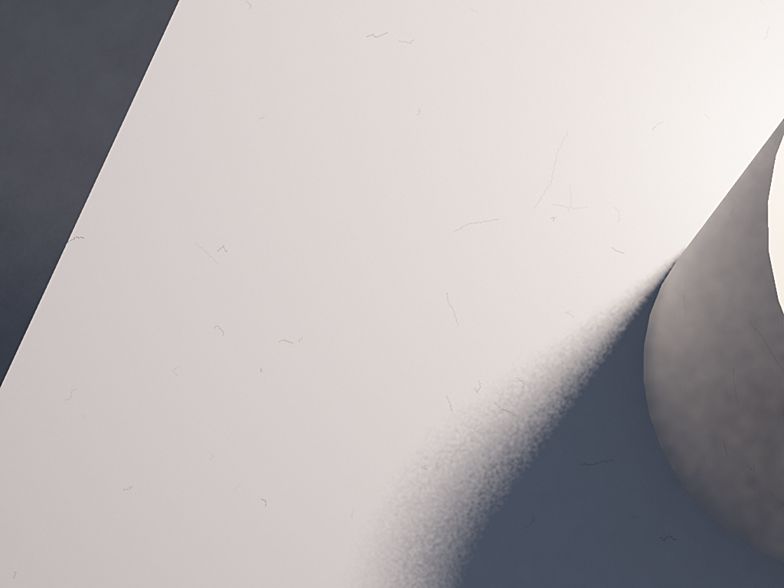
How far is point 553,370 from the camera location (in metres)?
0.216

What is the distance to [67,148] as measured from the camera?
1776 mm

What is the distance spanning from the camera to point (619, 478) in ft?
0.694

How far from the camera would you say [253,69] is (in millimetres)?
232

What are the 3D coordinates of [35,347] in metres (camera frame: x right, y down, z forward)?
(-0.062, 0.009, 0.218)

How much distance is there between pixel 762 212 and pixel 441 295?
8.2 cm

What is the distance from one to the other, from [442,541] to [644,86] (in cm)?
9.1

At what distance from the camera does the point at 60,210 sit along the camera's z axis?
5.747 feet

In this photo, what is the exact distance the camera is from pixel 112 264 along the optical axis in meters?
0.222

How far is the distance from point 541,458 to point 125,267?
0.081 metres

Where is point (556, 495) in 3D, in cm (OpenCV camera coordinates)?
(2.8, 3.4, 21.1)

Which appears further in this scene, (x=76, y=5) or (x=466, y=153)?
(x=76, y=5)

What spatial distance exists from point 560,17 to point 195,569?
12.0cm

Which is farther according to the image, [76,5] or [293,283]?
[76,5]

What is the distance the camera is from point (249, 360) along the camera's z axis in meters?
0.217

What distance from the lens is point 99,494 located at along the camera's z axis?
0.692 ft

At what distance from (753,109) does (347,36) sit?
3.01 inches

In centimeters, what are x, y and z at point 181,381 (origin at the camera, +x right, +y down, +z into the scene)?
(-3.7, 1.5, 21.6)

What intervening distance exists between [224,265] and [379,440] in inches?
1.65

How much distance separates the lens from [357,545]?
0.209 metres

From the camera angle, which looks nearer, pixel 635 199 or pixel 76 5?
pixel 635 199
